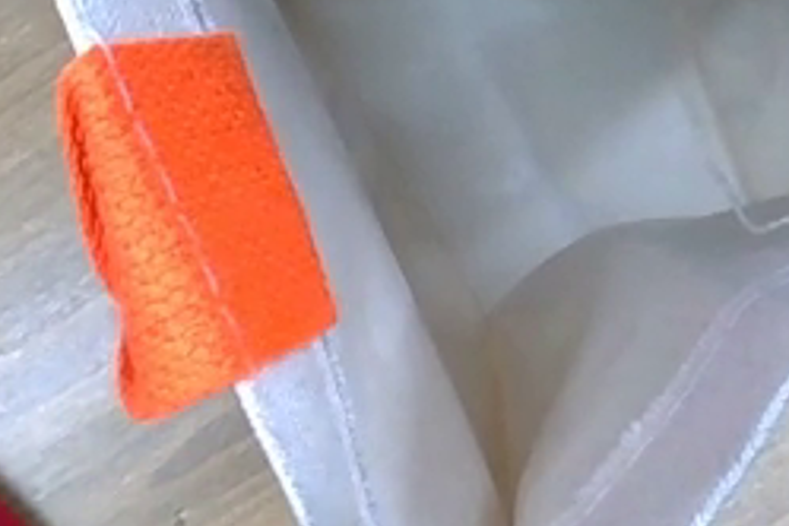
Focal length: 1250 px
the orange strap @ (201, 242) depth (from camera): 13.1 cm
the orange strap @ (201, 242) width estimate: 2.4 cm
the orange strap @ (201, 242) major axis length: 3.8 cm
